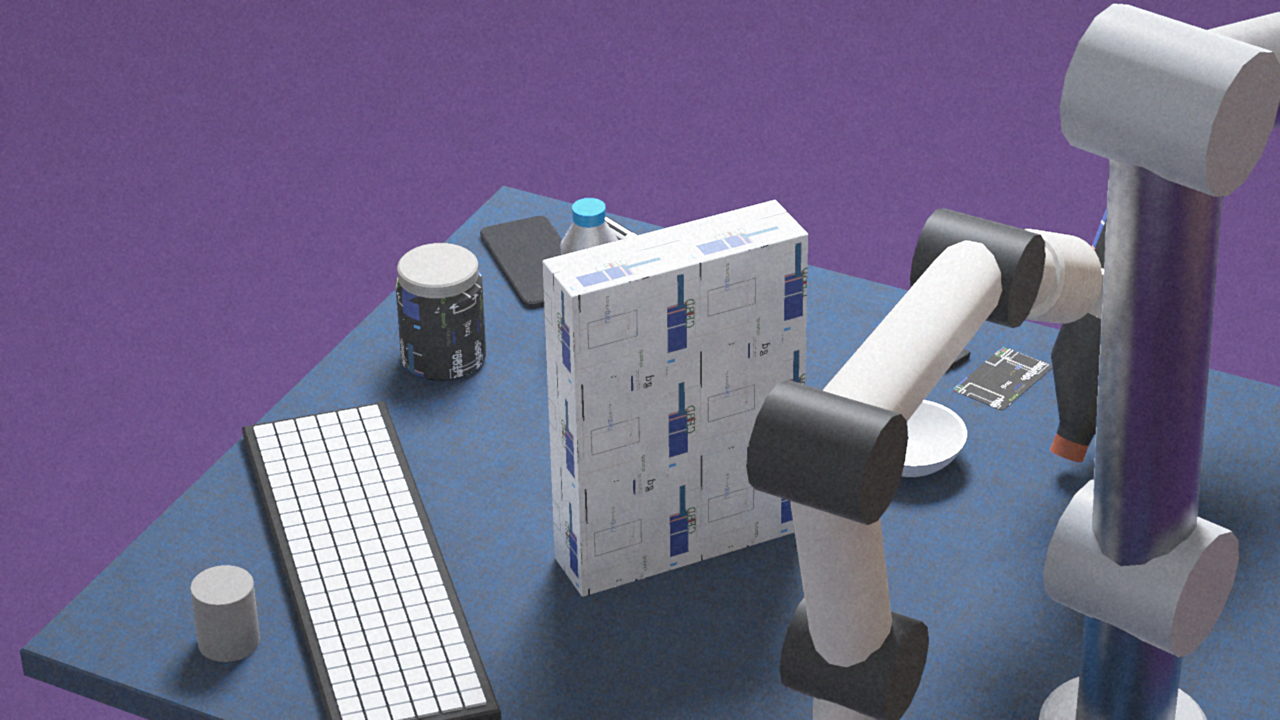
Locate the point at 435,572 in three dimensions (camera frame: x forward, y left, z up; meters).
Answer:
(2.410, 0.169, -0.176)

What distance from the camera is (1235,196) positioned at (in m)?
4.477

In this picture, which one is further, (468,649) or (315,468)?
(315,468)

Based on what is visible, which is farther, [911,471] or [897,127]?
[897,127]

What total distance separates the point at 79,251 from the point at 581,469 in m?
2.230

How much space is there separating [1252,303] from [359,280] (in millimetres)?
1308

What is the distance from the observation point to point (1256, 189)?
4.492 m

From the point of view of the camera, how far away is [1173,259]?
191.6 cm

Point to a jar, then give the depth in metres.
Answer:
(440,312), 2.615 metres

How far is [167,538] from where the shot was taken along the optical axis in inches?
97.65

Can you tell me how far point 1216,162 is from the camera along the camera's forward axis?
1.842 m

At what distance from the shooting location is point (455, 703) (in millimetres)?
2276

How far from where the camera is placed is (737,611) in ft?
7.838

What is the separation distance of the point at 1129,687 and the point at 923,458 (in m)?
0.443

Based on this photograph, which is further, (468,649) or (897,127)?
(897,127)

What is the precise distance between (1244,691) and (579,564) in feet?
1.779

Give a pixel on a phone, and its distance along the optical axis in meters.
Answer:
[523,254], 2.822 meters

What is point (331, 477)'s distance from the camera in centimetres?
252.1

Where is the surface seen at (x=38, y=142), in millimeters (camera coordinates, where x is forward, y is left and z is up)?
(4668, 962, 348)
